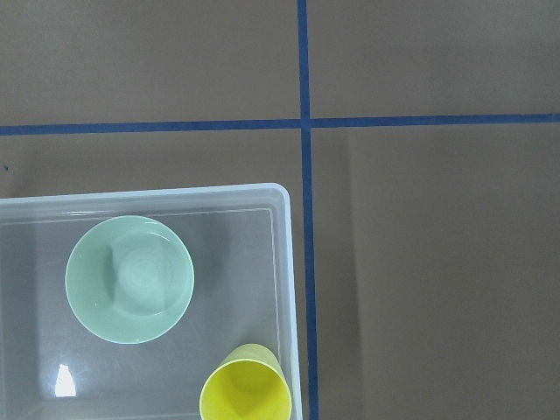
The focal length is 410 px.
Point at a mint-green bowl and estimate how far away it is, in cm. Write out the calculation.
Location: (129, 278)
Opposite edges: (84, 234), (174, 325)
Size in pixels = sqrt((174 - 84)^2 + (325 - 234)^2) = 128 px
Real size ≈ 12.3 cm
Distance from the camera = focal length * real size / size in pixels = 410 * 12.3 / 128 = 39.4 cm
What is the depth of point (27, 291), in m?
0.422
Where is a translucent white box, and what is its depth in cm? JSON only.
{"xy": [286, 263], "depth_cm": 33.9}
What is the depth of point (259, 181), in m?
0.428
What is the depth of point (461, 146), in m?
0.432
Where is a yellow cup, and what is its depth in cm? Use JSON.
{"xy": [246, 396], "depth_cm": 41.0}
